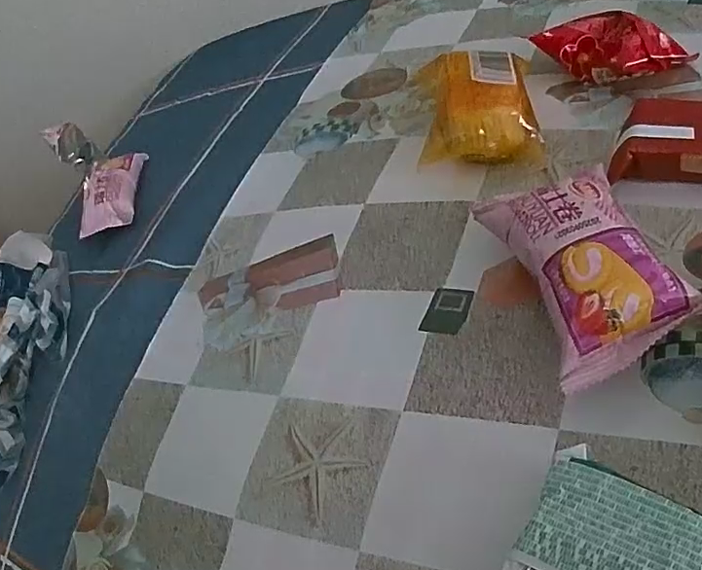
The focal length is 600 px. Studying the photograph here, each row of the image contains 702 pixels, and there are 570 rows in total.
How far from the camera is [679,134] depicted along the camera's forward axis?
243 mm

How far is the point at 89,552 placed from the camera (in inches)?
10.81

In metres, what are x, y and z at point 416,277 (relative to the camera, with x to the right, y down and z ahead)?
(0.031, -0.003, 0.284)

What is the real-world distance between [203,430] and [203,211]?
18.2 cm

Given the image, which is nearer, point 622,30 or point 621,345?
point 621,345

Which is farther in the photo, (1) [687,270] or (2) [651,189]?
(2) [651,189]

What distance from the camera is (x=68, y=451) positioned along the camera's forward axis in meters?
0.330

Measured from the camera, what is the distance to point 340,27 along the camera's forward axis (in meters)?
0.539

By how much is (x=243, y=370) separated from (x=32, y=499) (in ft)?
0.574

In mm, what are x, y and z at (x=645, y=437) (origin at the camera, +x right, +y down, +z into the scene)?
(103, 52, 188)

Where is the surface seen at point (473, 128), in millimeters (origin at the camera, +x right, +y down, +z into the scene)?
(57, -80, 290)

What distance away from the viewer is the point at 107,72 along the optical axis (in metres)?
0.794

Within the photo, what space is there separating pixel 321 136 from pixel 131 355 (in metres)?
0.189

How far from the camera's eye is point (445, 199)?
31.2 cm

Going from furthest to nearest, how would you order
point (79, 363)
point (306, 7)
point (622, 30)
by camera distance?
point (306, 7) → point (79, 363) → point (622, 30)

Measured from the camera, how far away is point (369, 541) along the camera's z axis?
21.0 cm

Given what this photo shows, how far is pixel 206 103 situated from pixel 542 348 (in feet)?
1.462

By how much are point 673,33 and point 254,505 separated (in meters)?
0.383

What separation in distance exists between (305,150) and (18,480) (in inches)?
11.41

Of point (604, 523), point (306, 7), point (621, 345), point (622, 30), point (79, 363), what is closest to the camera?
point (604, 523)

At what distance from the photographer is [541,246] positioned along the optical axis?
8.64 inches

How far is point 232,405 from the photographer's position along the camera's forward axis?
11.26 inches
